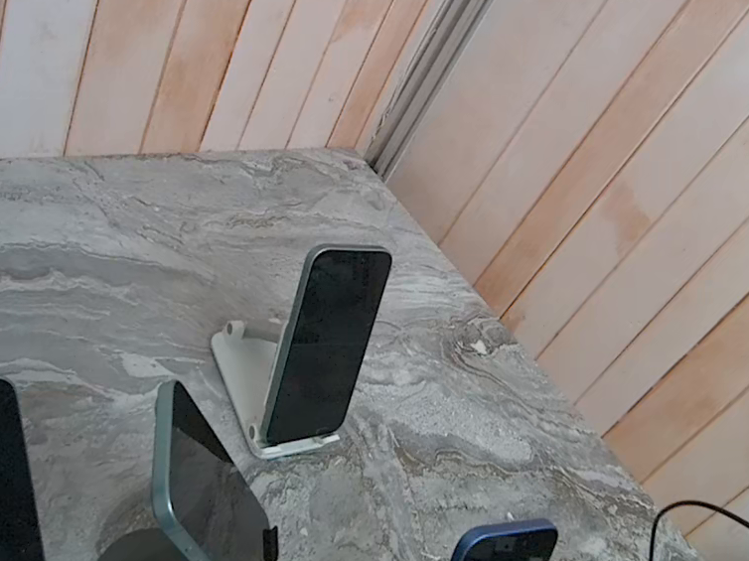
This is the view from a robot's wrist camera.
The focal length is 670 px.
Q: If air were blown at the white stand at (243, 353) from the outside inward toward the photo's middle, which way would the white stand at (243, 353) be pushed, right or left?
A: right
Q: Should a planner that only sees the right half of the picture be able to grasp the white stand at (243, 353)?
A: no
